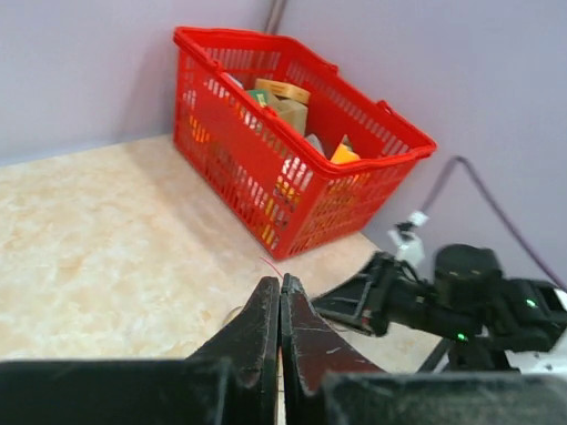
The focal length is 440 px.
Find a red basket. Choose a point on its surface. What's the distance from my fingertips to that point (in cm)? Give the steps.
Where the fingertips would meet: at (281, 287), depth ≈ 14.9 cm
Red basket: at (299, 202), depth ≈ 67.7 cm
Forward = object depth − fingertip depth = 67.7 − 14.9 = 52.8 cm
Right of the fingertips ≈ 3.1 cm
Down from the fingertips ≈ -6.4 cm
Straight-line distance = √(forward² + right² + down²) = √(52.8² + 3.1² + (-6.4)²) = 53.3 cm
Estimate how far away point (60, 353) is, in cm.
52.9
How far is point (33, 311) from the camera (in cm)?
55.7
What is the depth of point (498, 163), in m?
0.762
